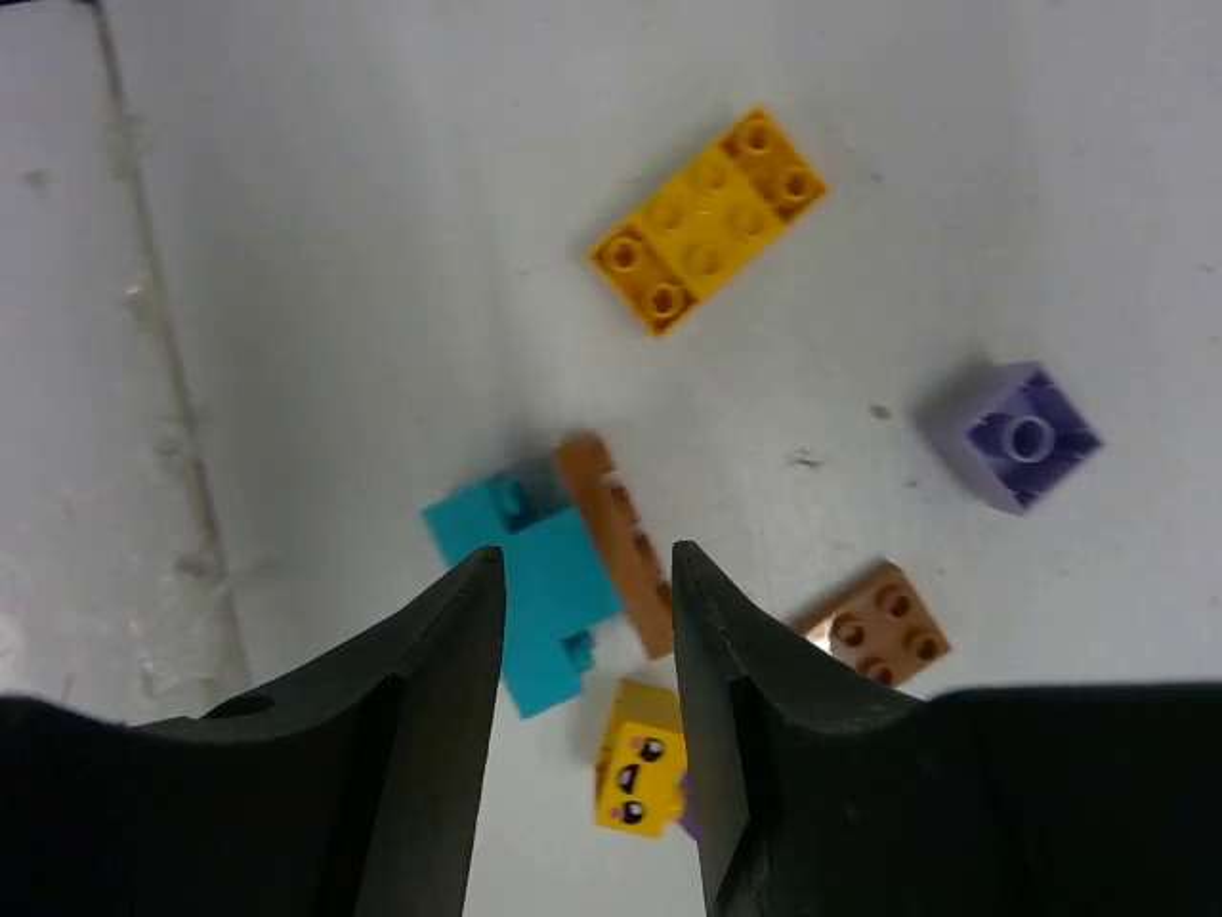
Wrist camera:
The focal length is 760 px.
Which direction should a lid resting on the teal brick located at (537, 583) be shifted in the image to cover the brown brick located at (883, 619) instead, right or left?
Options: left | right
right

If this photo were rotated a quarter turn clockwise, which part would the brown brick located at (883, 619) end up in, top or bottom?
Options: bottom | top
bottom

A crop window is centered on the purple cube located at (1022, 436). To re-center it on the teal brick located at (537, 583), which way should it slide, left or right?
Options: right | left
left

